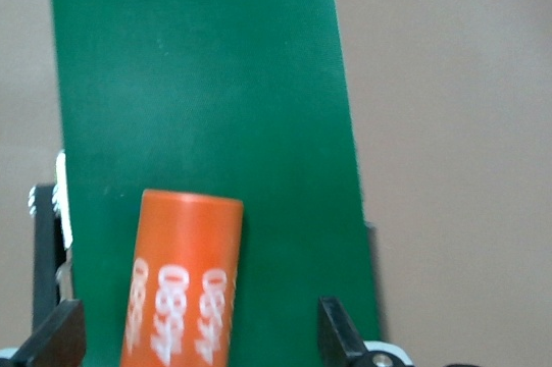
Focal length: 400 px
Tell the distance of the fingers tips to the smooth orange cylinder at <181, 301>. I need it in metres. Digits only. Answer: 0.010
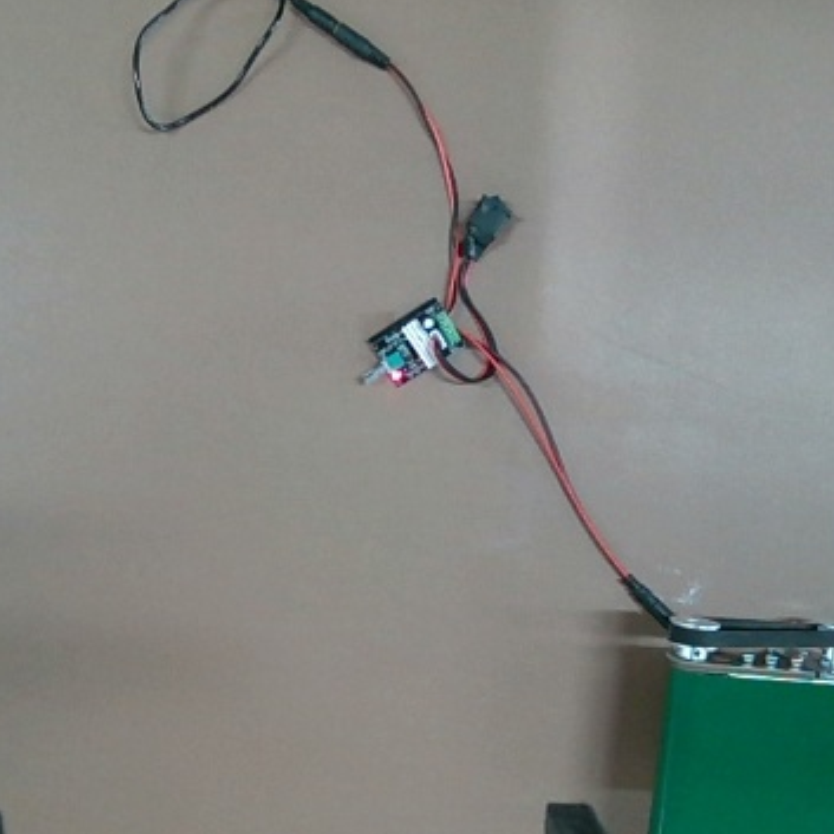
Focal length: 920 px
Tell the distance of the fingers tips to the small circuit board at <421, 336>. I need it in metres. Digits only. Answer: 0.428
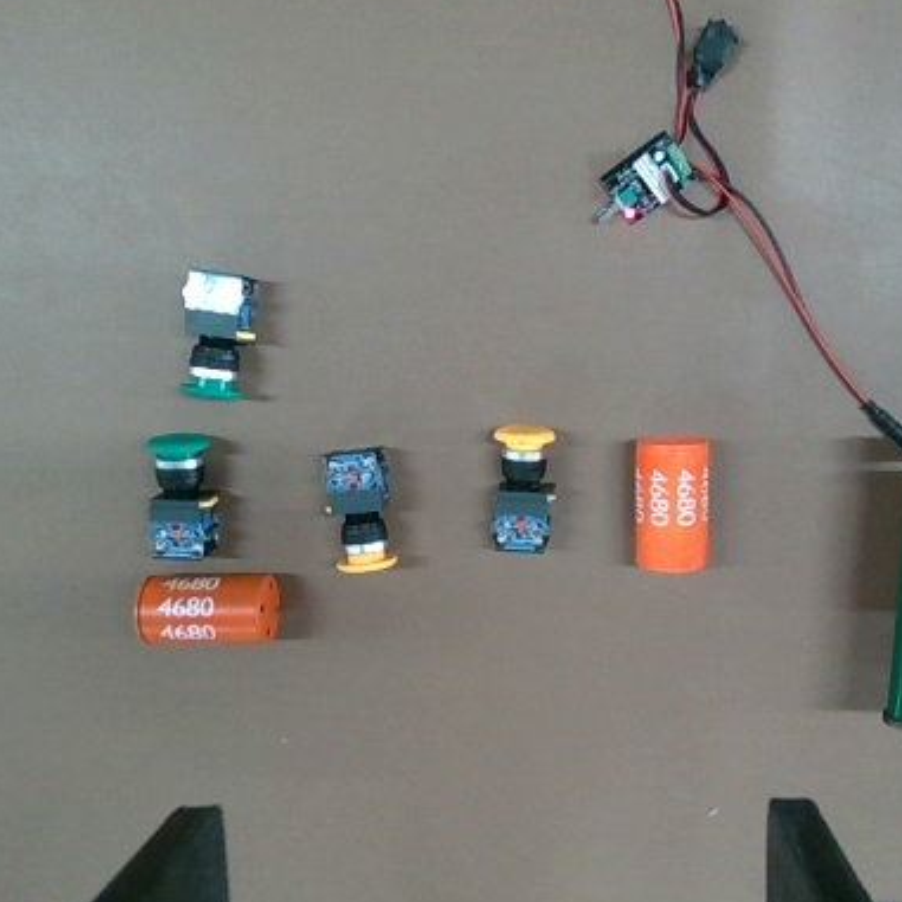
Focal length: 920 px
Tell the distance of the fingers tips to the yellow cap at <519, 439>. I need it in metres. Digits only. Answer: 0.416
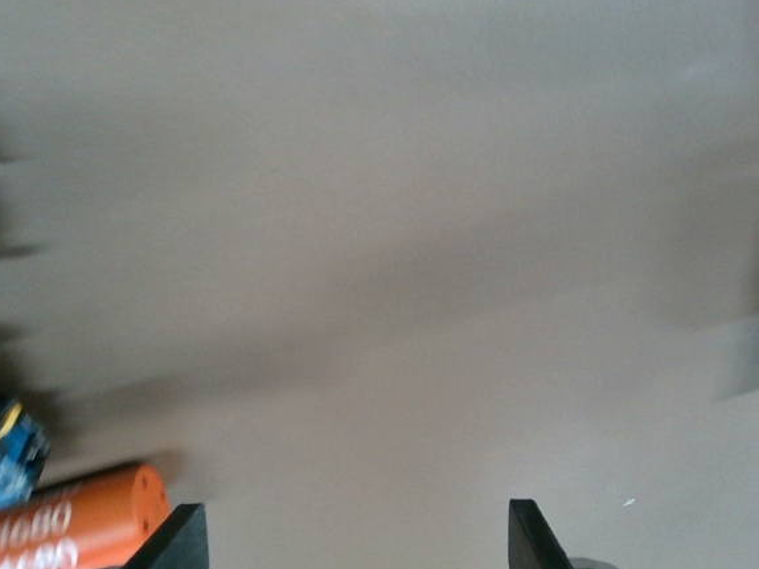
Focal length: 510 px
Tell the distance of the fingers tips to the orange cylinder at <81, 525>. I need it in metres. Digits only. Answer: 0.159
